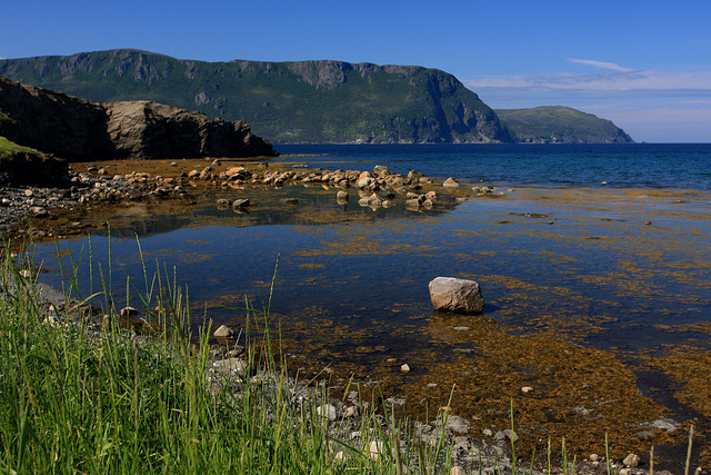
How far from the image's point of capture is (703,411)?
4562mm

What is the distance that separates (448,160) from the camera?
230 ft

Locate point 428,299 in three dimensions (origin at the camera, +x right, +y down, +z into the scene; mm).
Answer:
(1213, 1037, 7930)

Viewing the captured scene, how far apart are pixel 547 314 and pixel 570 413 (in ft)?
9.49

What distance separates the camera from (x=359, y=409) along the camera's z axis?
4570 mm

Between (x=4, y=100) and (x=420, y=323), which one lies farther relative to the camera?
(x=4, y=100)

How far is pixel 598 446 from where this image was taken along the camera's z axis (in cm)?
404

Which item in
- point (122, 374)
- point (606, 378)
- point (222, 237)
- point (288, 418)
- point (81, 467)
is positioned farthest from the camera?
point (222, 237)

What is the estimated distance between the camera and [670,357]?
5719 millimetres

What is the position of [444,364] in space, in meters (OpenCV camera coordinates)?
(1.06, 1.50, 5.62)

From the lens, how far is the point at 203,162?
43.5 meters

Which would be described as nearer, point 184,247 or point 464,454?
point 464,454

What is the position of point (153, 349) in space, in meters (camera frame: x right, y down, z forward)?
(-1.61, 0.90, 3.80)

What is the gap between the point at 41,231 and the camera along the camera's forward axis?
1280 cm

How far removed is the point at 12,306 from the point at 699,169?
59729 millimetres

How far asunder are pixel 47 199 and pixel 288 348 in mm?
16359

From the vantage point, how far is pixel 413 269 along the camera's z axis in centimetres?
980

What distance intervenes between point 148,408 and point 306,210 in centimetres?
1600

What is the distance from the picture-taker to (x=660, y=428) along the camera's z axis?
14.1 ft

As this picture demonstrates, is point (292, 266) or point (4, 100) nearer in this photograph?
point (292, 266)

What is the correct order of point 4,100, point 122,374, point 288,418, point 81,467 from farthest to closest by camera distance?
point 4,100
point 122,374
point 288,418
point 81,467

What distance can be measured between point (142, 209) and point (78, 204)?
261 cm

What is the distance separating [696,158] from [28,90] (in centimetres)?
9221
